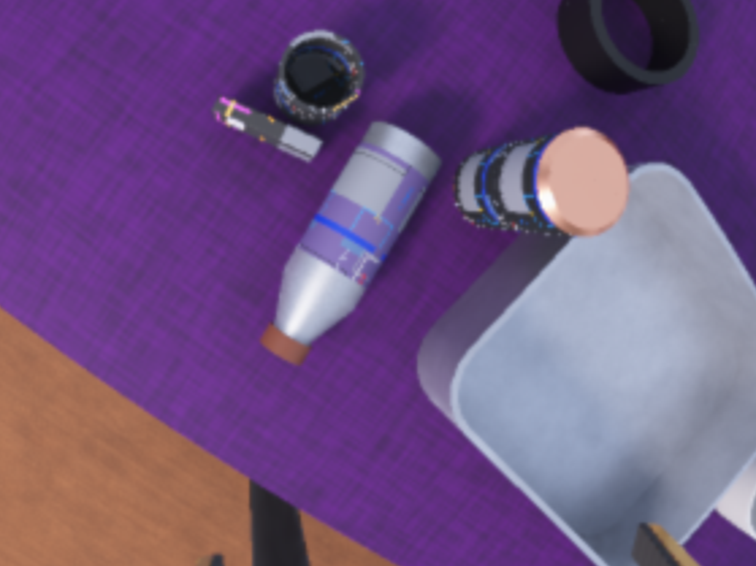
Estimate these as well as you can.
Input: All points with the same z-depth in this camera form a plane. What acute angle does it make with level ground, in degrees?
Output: 14°
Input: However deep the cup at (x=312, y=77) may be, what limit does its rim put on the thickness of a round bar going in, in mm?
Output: 42 millimeters
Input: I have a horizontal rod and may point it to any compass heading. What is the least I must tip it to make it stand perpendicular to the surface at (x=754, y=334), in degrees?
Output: 0°
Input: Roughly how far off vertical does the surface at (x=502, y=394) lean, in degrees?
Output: 90°
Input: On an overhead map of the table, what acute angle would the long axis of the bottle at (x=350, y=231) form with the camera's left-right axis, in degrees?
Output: 58°
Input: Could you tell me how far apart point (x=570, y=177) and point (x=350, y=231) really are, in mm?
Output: 128 millimeters
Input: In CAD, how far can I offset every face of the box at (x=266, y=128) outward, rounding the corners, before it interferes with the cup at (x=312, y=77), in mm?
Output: 9 millimeters
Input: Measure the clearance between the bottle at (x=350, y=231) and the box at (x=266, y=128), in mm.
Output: 20 millimeters
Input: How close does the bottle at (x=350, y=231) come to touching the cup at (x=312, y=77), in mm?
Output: 19 millimeters
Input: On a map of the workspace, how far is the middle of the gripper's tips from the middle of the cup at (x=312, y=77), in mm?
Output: 136 millimeters
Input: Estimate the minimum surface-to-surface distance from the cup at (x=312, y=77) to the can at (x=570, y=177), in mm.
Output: 84 millimeters
